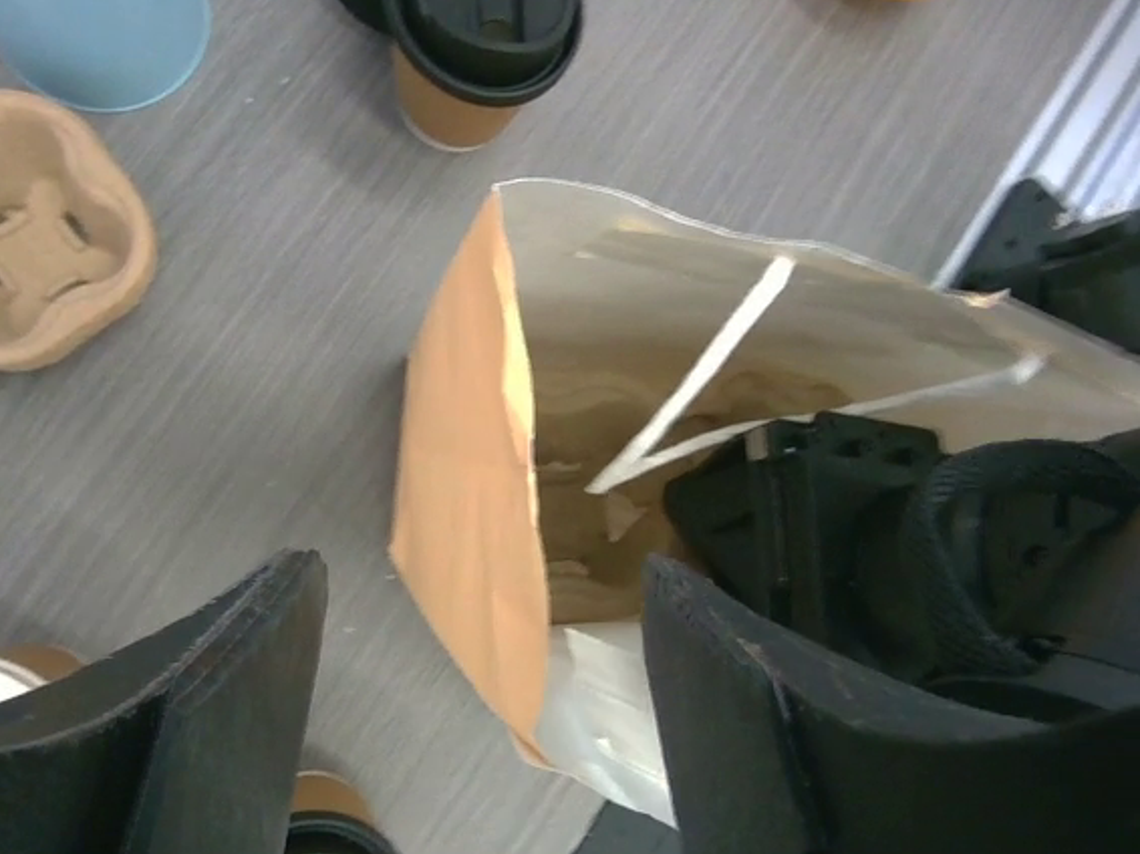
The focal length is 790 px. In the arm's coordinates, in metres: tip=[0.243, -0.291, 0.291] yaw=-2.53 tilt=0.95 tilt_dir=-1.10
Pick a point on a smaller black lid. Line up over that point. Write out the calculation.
Smaller black lid: at (492, 33)
Going straight down, the gripper lands at: (379, 534)
Gap right in the image ≈ 0.036 m
Gap up in the image ≈ 0.210 m
Image right, in the arm's axes = (cos(yaw), sin(yaw)) = (cos(-2.53), sin(-2.53)) = (-0.819, -0.574)
Image up, in the arm's axes = (-sin(yaw), cos(yaw)) = (0.574, -0.819)
Move = gap right × image right + gap up × image up = 0.036 × (-0.819, -0.574) + 0.210 × (0.574, -0.819) = (0.091, -0.193) m
Target = tip + move = (0.243, -0.291) + (0.091, -0.193) = (0.334, -0.484) m
Length of the move = √(0.091² + (-0.193)²) = 0.213 m
Lined up to begin with (within 0.02 m)? 0.213 ≥ 0.02, so no
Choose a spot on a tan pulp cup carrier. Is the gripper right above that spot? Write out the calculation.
Tan pulp cup carrier: at (1, 232)
Going straight down, the gripper lands at: (379, 534)
Gap right in the image ≈ -0.180 m
Gap up in the image ≈ 0.142 m
Image right, in the arm's axes = (cos(yaw), sin(yaw)) = (cos(-2.53), sin(-2.53)) = (-0.819, -0.574)
Image up, in the arm's axes = (-sin(yaw), cos(yaw)) = (0.574, -0.819)
Move = gap right × image right + gap up × image up = -0.180 × (-0.819, -0.574) + 0.142 × (0.574, -0.819) = (0.229, -0.013) m
Target = tip + move = (0.243, -0.291) + (0.229, -0.013) = (0.472, -0.304) m
Length of the move = √(0.229² + (-0.013)²) = 0.229 m
Lined up (within 0.02 m)? 0.229 ≥ 0.02, so no
